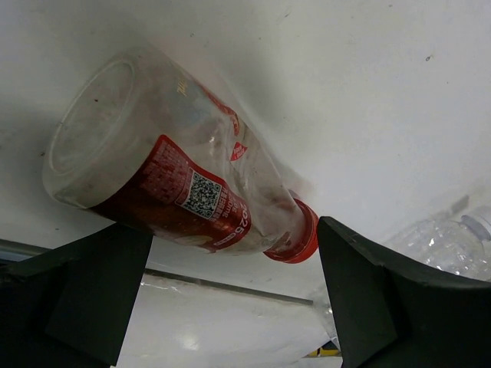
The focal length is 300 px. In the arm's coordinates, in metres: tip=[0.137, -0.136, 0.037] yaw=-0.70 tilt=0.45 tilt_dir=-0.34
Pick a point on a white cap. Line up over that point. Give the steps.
White cap: at (478, 218)
Going straight down, the gripper lands at: (233, 220)
Error right in the picture ≈ 0.259 m
Error up in the picture ≈ -0.111 m
Picture right, in the arm's axes = (cos(yaw), sin(yaw)) = (cos(-0.70), sin(-0.70)) = (0.765, -0.644)
Picture up, in the arm's axes = (-sin(yaw), cos(yaw)) = (0.644, 0.765)
Move = error right * picture right + error up * picture up = 0.259 * (0.765, -0.644) + (-0.111) * (0.644, 0.765) = (0.127, -0.252) m
Goal = tip + move = (0.137, -0.136) + (0.127, -0.252) = (0.264, -0.388) m
Length of the move = sqrt(0.127^2 + (-0.252)^2) = 0.282 m
Lined up before moving (within 0.02 m)? 0.282 >= 0.02, so no
